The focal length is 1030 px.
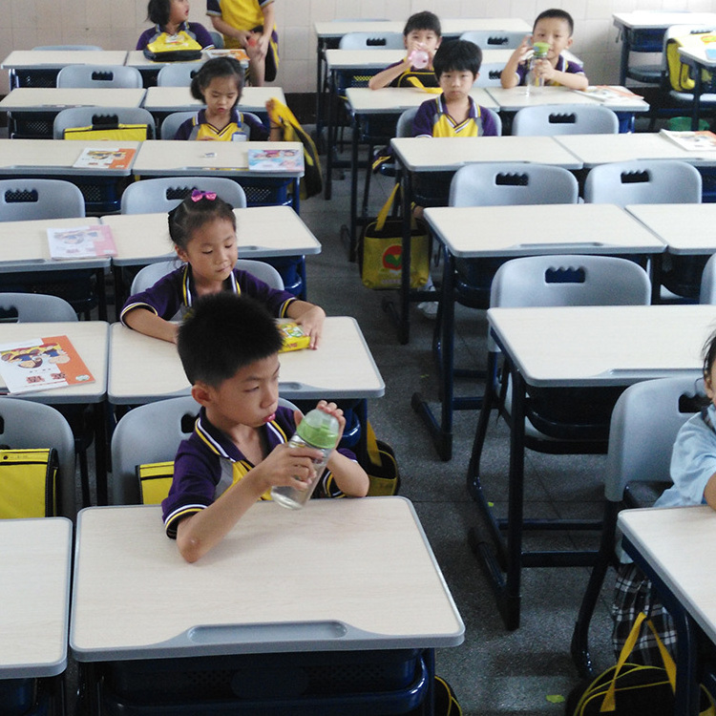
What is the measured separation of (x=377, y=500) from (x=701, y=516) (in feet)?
1.79

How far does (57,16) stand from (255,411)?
6162mm

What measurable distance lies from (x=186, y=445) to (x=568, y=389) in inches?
37.3

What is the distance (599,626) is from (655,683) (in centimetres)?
70

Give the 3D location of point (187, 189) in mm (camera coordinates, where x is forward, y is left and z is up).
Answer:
(3439, 567, 560)

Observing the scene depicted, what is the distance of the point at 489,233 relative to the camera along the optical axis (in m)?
3.08

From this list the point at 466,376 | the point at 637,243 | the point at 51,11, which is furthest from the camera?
the point at 51,11

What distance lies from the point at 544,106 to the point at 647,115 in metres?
3.06

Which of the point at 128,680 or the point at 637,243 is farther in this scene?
the point at 637,243

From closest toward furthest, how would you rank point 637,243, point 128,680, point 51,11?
point 128,680
point 637,243
point 51,11

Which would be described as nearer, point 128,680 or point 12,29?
point 128,680

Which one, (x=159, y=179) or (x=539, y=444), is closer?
(x=539, y=444)

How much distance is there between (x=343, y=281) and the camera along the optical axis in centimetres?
465

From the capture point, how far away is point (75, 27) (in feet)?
23.3

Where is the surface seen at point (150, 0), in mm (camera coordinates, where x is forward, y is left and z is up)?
(6375, 1280, 2204)

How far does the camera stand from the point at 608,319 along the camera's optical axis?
250 centimetres

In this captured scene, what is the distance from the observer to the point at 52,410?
1972 mm

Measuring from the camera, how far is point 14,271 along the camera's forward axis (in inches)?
112

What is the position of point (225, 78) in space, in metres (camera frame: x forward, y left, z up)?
(4.12, 0.53, 1.11)

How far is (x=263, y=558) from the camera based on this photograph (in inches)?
63.7

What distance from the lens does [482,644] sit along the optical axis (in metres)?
2.39

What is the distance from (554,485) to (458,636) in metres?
1.68

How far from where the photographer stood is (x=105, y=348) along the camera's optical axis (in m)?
2.41
